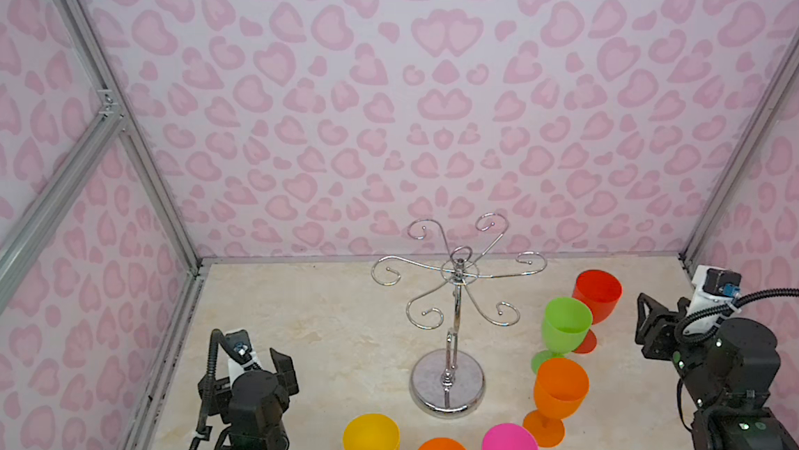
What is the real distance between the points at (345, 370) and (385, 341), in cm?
10.7
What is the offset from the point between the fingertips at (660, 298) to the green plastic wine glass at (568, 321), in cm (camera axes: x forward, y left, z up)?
19.0, 8.1, -4.2
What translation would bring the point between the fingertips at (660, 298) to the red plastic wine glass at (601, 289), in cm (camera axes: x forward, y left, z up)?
17.9, 2.3, 1.7
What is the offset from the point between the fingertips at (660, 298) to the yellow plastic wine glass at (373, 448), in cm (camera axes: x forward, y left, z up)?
5.4, 43.3, -23.9
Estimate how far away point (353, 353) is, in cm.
106.6
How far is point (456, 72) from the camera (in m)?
0.942
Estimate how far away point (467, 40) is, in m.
0.898
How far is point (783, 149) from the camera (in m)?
0.963
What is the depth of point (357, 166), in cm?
107.8
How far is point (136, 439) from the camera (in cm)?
99.3
